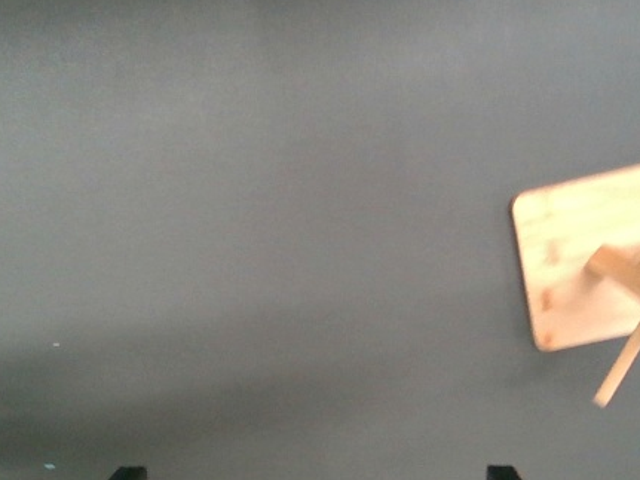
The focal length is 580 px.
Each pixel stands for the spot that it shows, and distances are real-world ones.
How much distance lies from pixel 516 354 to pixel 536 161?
0.194 metres

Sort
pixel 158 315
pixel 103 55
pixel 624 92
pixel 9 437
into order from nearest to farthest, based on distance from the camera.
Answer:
pixel 624 92 < pixel 103 55 < pixel 158 315 < pixel 9 437

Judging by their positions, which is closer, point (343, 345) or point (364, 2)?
point (364, 2)

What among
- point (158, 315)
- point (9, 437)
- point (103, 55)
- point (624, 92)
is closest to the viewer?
point (624, 92)

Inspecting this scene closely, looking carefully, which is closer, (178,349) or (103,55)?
(103,55)

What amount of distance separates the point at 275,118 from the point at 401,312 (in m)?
0.227

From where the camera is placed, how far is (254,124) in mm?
556

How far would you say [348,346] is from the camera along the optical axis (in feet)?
1.931

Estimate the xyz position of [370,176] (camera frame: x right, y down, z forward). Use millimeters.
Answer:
(49, -60, 555)

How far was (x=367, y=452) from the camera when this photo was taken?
0.609m

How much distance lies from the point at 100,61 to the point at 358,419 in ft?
1.438

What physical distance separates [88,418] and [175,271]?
0.664 feet

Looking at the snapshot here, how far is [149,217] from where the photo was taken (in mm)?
582

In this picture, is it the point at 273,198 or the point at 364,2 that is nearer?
the point at 364,2

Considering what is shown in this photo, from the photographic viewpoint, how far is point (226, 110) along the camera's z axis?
0.557 metres

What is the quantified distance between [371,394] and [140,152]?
338 millimetres

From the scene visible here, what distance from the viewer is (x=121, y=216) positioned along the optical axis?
1.920ft

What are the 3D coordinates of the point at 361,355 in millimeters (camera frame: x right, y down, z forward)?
(44, 121, 589)

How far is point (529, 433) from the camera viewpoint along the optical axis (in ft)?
1.932

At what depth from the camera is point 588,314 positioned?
54.8 cm

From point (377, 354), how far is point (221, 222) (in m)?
0.207

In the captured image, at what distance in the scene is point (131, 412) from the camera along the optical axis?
625mm

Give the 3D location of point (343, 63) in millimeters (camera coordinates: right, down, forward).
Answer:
(22, -161, 539)
